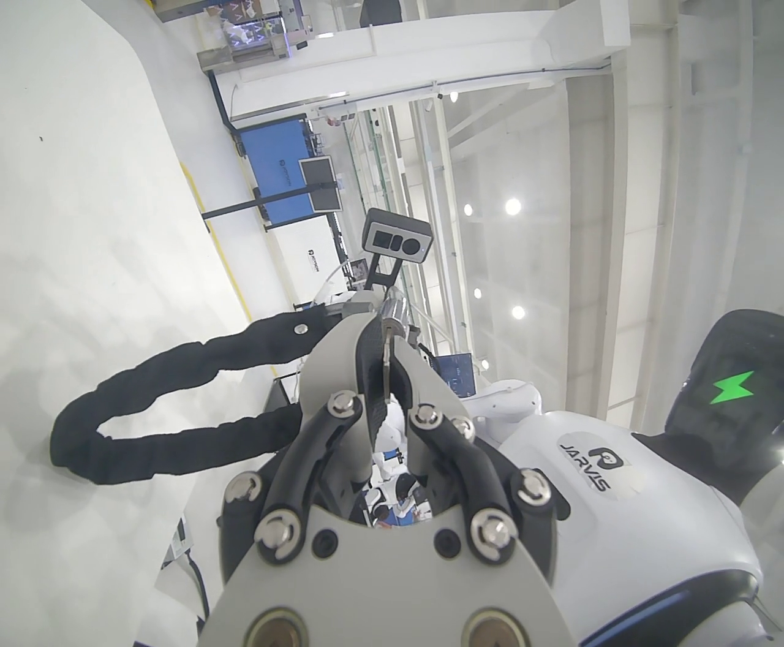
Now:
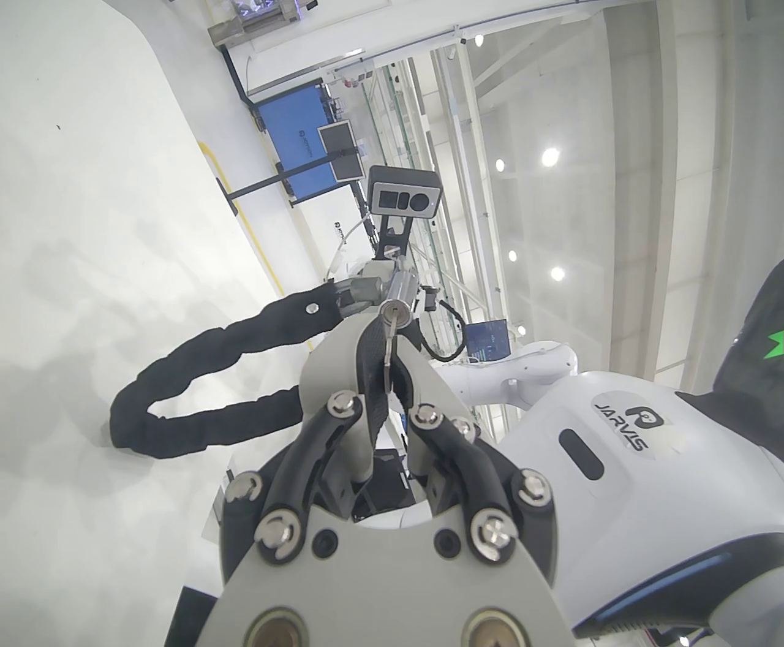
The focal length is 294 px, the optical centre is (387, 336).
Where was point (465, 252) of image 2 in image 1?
[434, 287]
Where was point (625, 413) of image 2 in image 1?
[588, 454]
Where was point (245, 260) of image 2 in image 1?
[218, 285]
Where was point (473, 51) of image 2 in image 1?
[448, 105]
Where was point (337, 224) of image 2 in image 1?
[310, 252]
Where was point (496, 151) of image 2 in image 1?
[465, 197]
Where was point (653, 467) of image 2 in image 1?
[615, 508]
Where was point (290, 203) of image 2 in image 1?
[264, 228]
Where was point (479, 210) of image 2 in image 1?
[448, 249]
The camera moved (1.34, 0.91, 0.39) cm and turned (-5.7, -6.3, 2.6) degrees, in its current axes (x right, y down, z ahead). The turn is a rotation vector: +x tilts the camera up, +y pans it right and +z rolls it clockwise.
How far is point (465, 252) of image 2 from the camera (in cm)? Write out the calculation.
Same point in image 1: (434, 287)
Lens distortion: small
Without the rotation = (434, 287) rotated by (5.7, 6.3, -2.6) degrees = (466, 252)
Shift in x = 466 - 465 = 1 px, too small to triangulate
Depth: about 608.1 cm
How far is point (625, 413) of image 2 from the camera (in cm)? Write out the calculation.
Same point in image 1: (588, 454)
Lens distortion: too large to triangulate
Depth: about 31.8 cm
